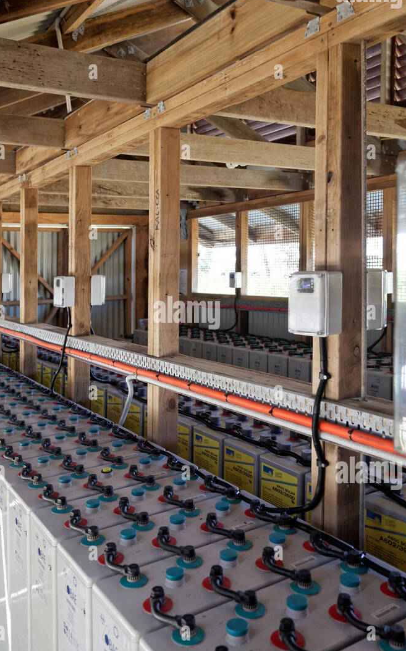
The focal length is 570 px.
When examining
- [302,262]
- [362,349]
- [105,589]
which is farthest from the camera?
[302,262]

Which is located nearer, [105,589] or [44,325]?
[105,589]

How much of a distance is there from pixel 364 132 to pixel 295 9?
542 millimetres

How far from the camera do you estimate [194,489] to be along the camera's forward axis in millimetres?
2554

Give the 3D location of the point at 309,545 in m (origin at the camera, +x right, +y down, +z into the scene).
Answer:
(0.38, 0.78, 2.02)

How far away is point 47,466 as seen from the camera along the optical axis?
2855 millimetres

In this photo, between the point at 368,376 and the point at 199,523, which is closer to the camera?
the point at 199,523

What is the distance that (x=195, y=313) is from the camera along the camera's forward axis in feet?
34.6

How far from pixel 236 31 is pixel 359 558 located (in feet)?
7.19

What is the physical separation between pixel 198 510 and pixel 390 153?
4.96 meters

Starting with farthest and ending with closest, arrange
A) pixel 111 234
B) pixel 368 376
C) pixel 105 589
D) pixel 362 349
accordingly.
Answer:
pixel 111 234, pixel 368 376, pixel 362 349, pixel 105 589

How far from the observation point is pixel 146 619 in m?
1.55

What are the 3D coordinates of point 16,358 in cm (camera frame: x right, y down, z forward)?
(-250, 44, 757)

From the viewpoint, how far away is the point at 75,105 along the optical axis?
5919mm

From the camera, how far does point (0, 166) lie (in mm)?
5614

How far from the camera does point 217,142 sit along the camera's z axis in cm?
484

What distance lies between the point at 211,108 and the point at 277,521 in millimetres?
2032

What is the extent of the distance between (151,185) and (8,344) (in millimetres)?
5818

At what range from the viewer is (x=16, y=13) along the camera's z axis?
2823 mm

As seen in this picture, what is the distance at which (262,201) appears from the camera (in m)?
8.29

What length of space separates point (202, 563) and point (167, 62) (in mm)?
2559

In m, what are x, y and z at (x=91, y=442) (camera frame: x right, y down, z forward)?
(-0.64, 0.67, 3.23)

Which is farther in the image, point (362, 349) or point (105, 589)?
point (362, 349)
